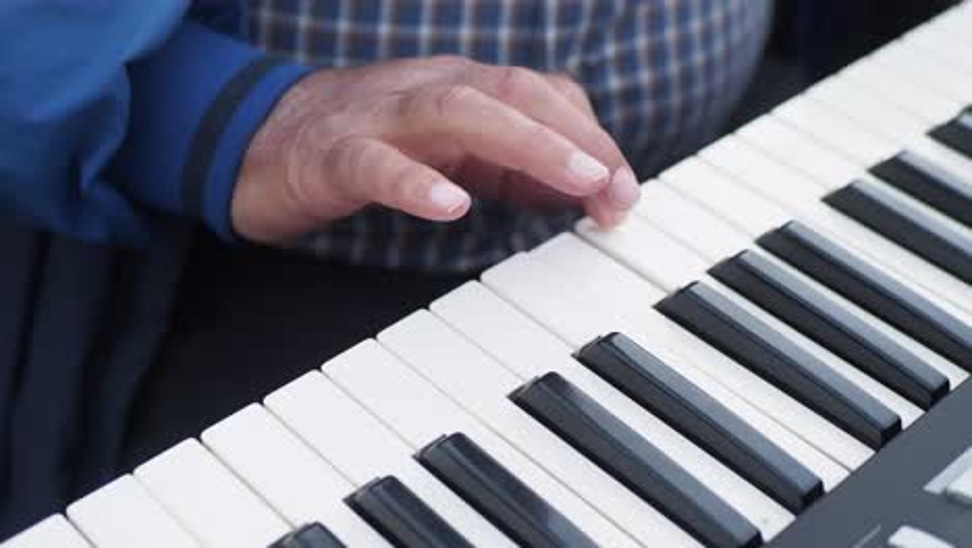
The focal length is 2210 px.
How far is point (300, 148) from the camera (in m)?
0.761
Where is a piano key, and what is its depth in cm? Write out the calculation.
Location: (682, 355)
Opposite edges: (499, 264), (865, 459)
Apparent size = √((865 − 499)² + (459 − 264)²) = 415 px
Real size ≈ 12.7 cm
Distance = focal length × real size ÷ apparent size = 2210 × 12.7 ÷ 415 = 67.6 cm
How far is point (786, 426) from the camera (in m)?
0.660
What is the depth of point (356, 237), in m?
0.856
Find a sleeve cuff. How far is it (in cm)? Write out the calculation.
Location: (196, 121)
Opposite edges: (156, 208), (235, 40)
Apparent size = √((235 − 156)² + (208 − 40)²) = 186 px
Real size ≈ 6.7 cm
Distance = focal length × real size ÷ apparent size = 2210 × 6.7 ÷ 186 = 79.6 cm
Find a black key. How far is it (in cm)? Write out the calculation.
Location: (703, 420)
Opposite edges: (590, 343), (815, 499)
Apparent size = √((815 − 590)² + (499 − 343)²) = 274 px
Real size ≈ 8.1 cm
Distance = focal length × real size ÷ apparent size = 2210 × 8.1 ÷ 274 = 65.3 cm
